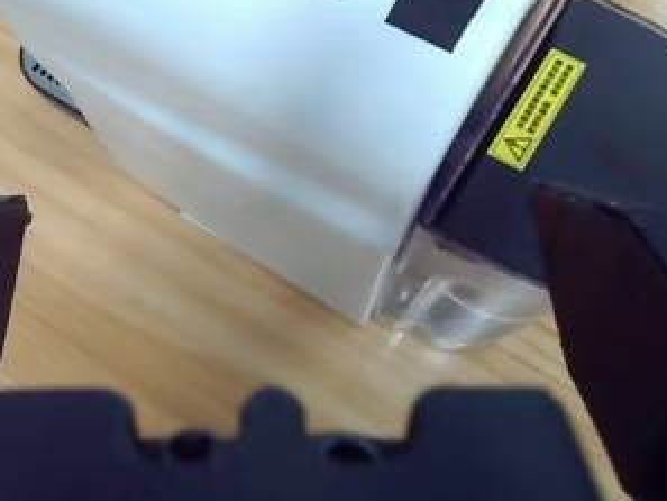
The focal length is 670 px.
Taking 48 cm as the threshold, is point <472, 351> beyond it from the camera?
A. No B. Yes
A
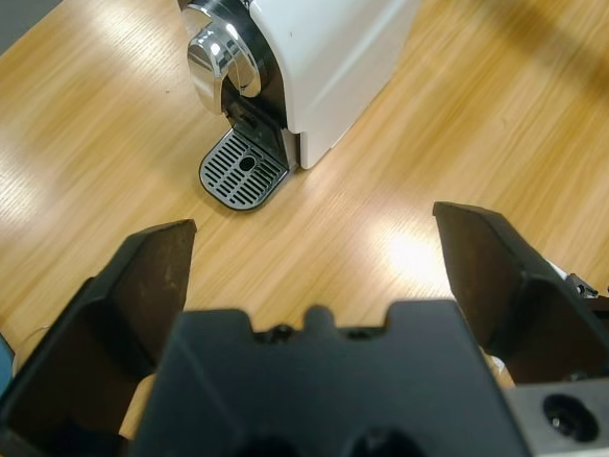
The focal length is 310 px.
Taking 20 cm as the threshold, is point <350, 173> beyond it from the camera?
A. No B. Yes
B
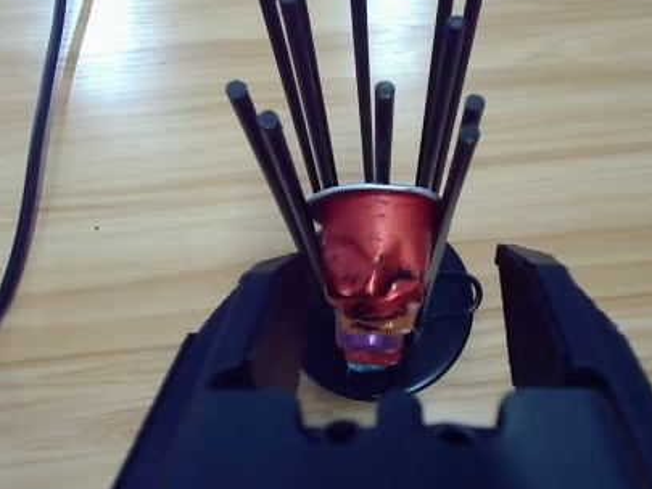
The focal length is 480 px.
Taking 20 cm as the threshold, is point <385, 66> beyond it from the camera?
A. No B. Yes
B
